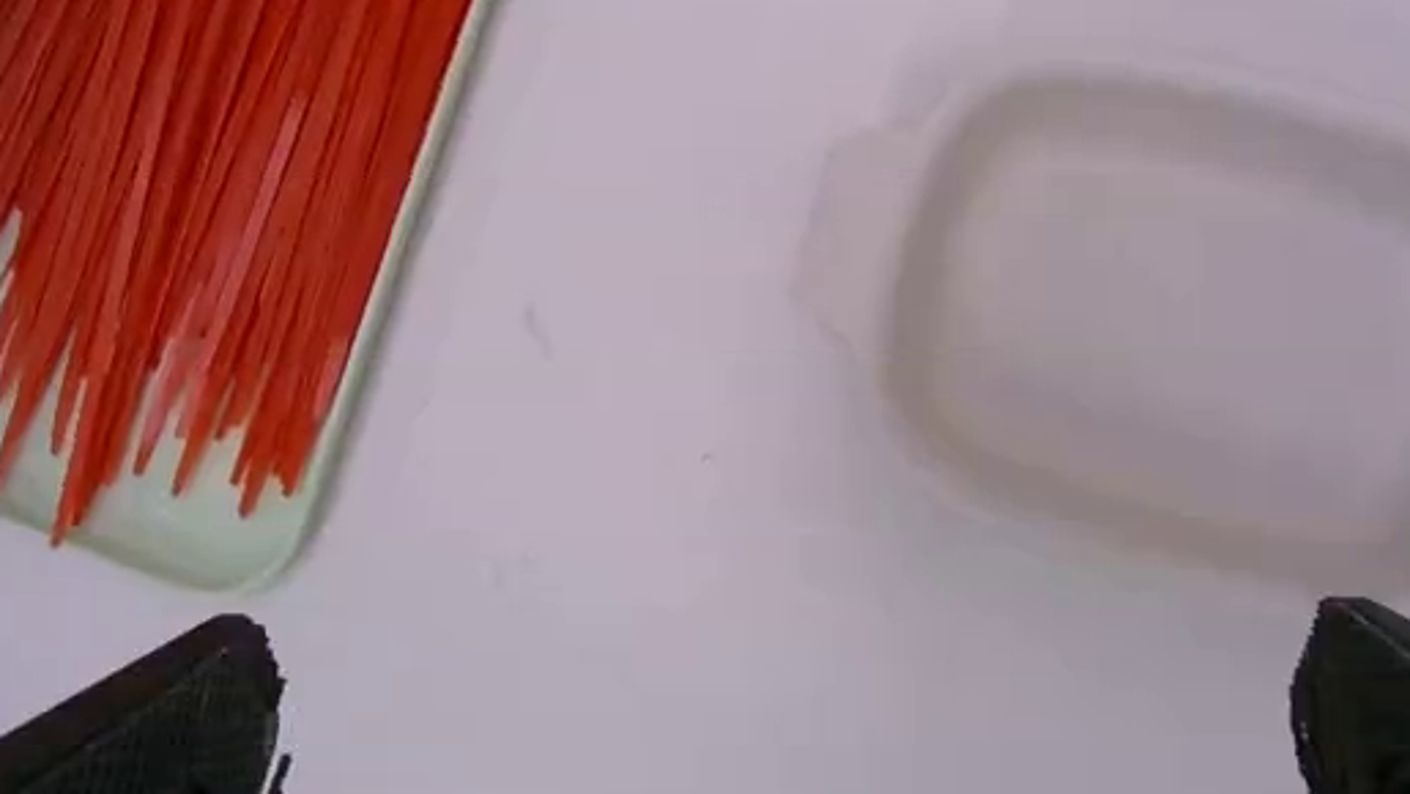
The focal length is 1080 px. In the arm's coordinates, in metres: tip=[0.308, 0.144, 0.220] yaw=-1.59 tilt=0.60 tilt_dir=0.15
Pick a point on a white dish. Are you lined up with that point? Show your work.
White dish: pixel (1219, 318)
Where the gripper would land if it went straight down: (886, 491)
Offset right in the image ≈ 0.106 m
Offset up in the image ≈ 0.053 m
Image right, in the arm's axes = (cos(yaw), sin(yaw)) = (cos(-1.59), sin(-1.59)) = (-0.019, -1.000)
Image up, in the arm's axes = (-sin(yaw), cos(yaw)) = (1.000, -0.019)
Move = offset right · image right + offset up · image up = 0.106 · (-0.019, -1.000) + 0.053 · (1.000, -0.019) = (0.051, -0.107) m
Target = tip + move = (0.308, 0.144) + (0.051, -0.107) = (0.359, 0.037) m
Length of the move = √(0.051² + (-0.107)²) = 0.119 m
Lined up (within 0.02 m)? 0.119 ≥ 0.02, so no
